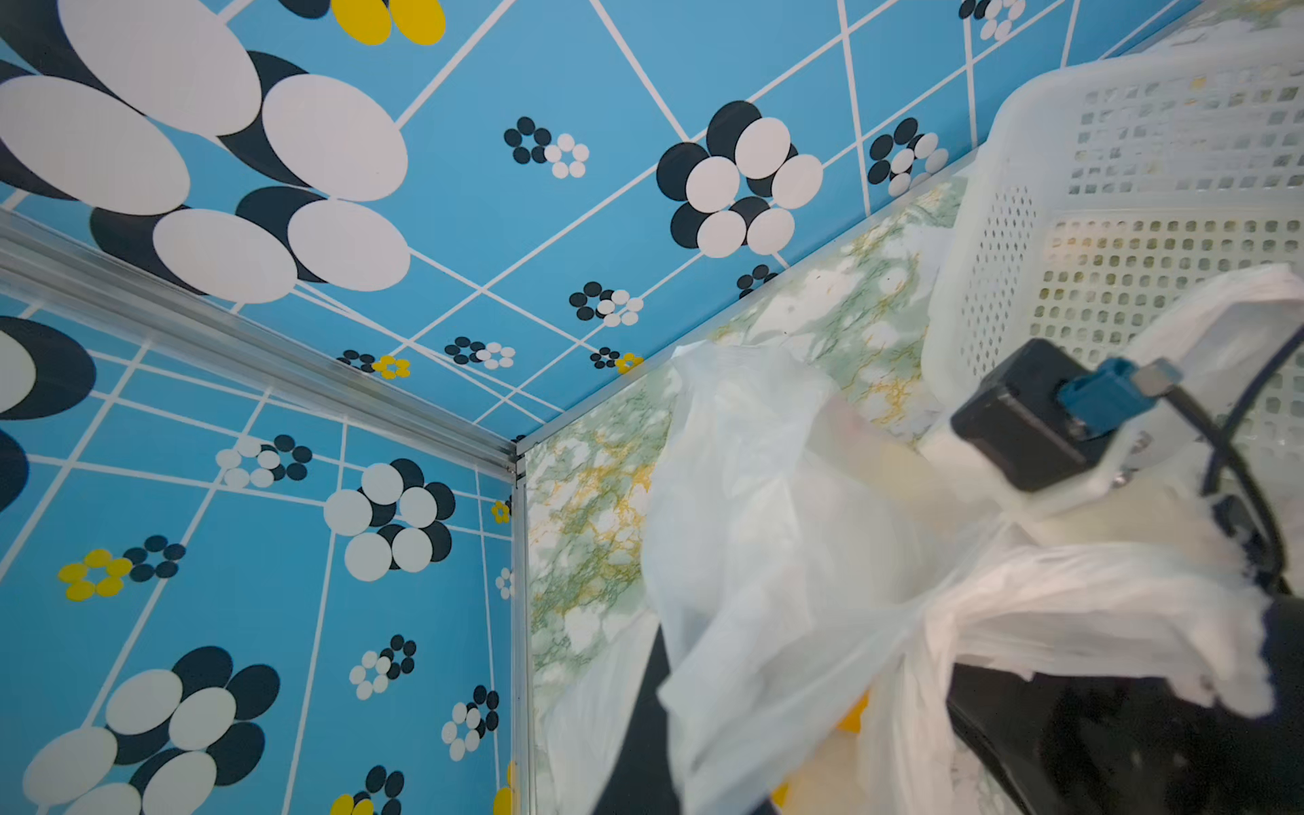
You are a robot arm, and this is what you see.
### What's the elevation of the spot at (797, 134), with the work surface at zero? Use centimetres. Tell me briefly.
Relative to the work surface, the height of the spot at (797, 134) is 11.2 centimetres.

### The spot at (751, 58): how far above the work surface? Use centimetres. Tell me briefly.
Measured up from the work surface, the spot at (751, 58) is at 19.5 centimetres.

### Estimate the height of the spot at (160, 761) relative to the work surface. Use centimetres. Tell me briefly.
Measured up from the work surface, the spot at (160, 761) is at 25.0 centimetres.

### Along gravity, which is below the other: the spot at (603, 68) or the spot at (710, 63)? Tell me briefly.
The one that's lower is the spot at (710, 63).

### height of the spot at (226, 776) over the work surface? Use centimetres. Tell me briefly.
The spot at (226, 776) is 21.2 centimetres above the work surface.

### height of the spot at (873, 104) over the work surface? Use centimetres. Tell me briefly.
The spot at (873, 104) is 9.1 centimetres above the work surface.

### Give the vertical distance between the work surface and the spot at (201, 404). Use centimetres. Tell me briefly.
The spot at (201, 404) is 30.7 centimetres above the work surface.

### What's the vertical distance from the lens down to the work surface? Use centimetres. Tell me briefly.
The lens's height over the work surface is 40.6 centimetres.

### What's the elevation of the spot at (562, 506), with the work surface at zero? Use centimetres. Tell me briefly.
The spot at (562, 506) is 0.0 centimetres above the work surface.

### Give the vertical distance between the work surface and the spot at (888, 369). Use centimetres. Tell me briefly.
Measured up from the work surface, the spot at (888, 369) is at 0.0 centimetres.

